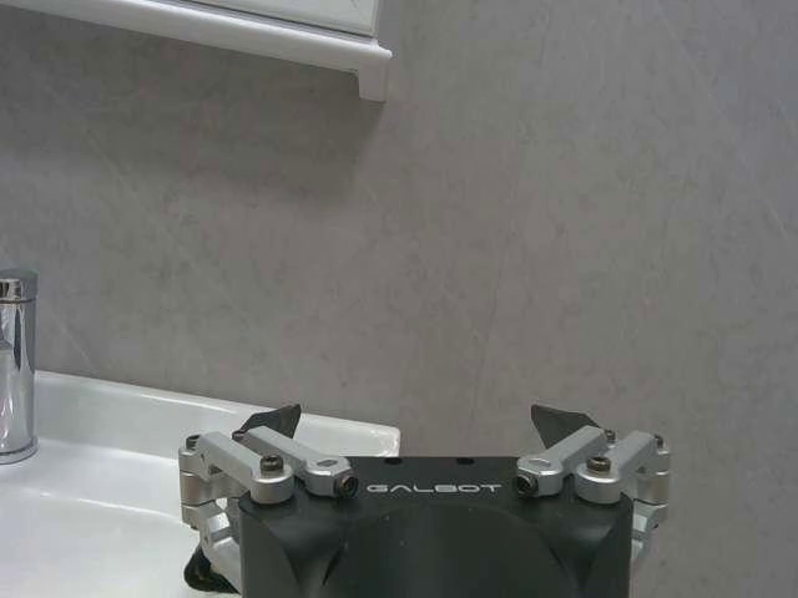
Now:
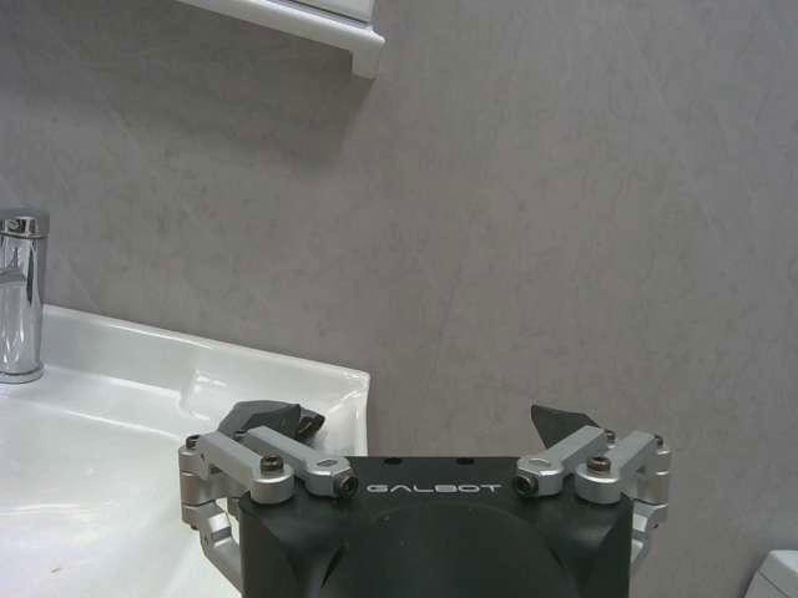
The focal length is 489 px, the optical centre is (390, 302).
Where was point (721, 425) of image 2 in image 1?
out of view
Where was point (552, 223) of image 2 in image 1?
[597, 245]
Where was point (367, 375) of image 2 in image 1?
[397, 431]
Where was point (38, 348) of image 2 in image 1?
[30, 420]
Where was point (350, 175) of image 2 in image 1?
[365, 208]
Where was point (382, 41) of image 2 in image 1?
[388, 55]
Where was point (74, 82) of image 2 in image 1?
[64, 132]
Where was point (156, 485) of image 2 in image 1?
[158, 580]
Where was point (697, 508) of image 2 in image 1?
out of view
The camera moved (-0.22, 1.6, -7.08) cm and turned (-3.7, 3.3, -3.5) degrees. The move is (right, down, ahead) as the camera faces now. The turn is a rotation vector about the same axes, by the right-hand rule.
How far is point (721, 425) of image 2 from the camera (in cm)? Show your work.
Match in image 1: out of view, so can't triangulate
Depth ≈ 71.0 cm
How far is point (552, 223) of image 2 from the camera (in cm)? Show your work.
Match in image 1: (597, 245)
Lens distortion: small
Without the rotation = (597, 245) rotated by (3.7, -3.3, 3.5) degrees = (570, 226)
Parallax in x = 570 − 552 = 18 px
Pixels from centre = 570 − 390 = 180 px
Depth = (focal length × move right − pixels from centre × move ahead) ÷ parallax = (489 × (-0.22) − 180 × (-7.08)) ÷ 18 = (-107.58 − (-1274.4)) ÷ 18 = 1166.82 ÷ 18 = 64.8 cm
